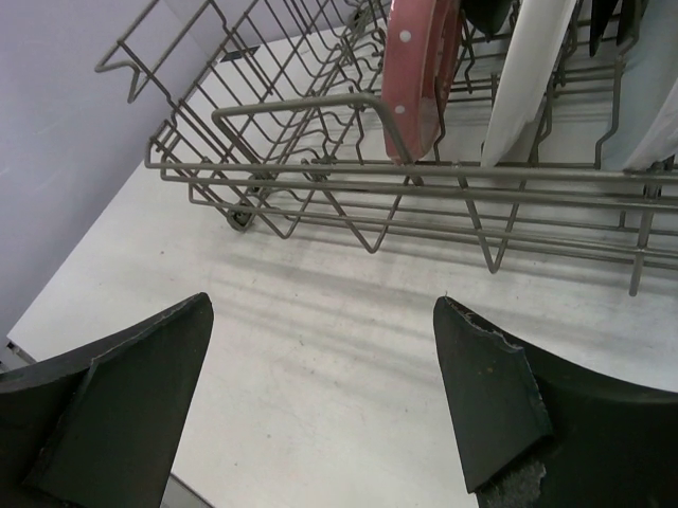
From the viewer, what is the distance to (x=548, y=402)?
0.229 feet

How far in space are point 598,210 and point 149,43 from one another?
866 millimetres

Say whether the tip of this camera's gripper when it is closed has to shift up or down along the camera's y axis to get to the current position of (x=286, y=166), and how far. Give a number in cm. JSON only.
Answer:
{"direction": "up", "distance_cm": 8.2}

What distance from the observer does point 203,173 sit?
0.638 meters

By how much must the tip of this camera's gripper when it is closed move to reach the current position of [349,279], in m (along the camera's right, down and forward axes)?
(0.016, 0.003, 0.267)

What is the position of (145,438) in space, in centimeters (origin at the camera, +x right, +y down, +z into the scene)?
(-4.7, 4.3, 9.9)

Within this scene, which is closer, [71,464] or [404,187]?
[71,464]

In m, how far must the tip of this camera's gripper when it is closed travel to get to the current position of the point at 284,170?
0.169

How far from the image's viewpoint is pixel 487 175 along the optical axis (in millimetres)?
212

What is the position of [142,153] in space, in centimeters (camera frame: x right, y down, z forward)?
(-40.6, -21.9, 85.0)

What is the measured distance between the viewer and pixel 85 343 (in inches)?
22.16

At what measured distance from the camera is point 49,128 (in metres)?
0.713

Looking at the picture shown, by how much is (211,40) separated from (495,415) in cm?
99.3

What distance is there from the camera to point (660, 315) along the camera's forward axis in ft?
0.913

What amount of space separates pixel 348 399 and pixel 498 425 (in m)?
0.271

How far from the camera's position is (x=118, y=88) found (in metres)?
0.792

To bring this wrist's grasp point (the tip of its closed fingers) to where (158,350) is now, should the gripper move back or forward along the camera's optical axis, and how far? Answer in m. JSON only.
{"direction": "back", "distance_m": 0.044}

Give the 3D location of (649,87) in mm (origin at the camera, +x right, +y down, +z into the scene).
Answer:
(207, -116, 274)

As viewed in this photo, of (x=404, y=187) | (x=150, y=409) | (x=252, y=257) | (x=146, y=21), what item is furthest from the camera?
(x=146, y=21)

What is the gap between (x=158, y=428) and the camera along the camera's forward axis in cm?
10.6

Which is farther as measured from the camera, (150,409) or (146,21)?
(146,21)

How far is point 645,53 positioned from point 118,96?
0.834 m

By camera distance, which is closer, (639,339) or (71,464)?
(71,464)

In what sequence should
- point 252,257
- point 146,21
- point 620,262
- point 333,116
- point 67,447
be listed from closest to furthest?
point 67,447, point 620,262, point 252,257, point 333,116, point 146,21

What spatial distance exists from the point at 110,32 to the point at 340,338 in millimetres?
761

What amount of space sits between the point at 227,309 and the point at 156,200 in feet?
1.058

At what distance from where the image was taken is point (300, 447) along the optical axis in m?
0.344
